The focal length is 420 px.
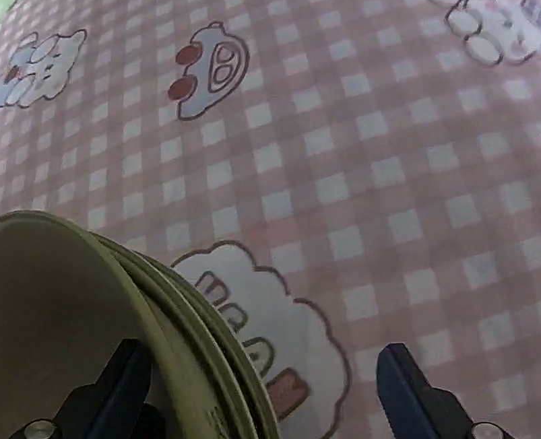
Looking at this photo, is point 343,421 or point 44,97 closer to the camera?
point 343,421

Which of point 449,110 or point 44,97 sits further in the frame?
point 44,97

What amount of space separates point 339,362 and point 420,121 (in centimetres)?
10.6

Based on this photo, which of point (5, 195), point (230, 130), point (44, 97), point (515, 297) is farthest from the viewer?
point (44, 97)

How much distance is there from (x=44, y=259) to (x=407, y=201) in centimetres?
13.1

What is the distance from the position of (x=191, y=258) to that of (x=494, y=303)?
128mm

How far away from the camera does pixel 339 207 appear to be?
0.168 meters

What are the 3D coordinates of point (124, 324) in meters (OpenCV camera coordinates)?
(-0.044, 0.032, 0.117)

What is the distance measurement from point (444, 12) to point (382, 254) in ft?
0.439

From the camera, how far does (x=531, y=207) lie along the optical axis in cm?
14.2

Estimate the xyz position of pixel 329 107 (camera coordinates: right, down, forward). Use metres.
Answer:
(0.027, -0.052, 0.185)

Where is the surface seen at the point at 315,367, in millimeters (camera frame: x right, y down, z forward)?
(17, 56, 150)

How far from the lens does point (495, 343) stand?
0.432 feet

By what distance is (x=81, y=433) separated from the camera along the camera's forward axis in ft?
0.228

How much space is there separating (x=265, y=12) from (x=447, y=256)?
0.167 m

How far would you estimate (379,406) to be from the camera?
0.138 m

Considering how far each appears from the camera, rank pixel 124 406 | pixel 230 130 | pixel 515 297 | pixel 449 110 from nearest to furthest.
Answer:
1. pixel 124 406
2. pixel 515 297
3. pixel 449 110
4. pixel 230 130

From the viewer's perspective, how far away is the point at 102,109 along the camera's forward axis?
23.5 cm

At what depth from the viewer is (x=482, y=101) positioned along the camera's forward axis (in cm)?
16.2

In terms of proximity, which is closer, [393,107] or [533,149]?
[533,149]

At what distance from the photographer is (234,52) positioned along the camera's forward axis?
0.215 m

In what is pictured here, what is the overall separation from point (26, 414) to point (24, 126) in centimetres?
21.9

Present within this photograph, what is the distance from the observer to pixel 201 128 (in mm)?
204
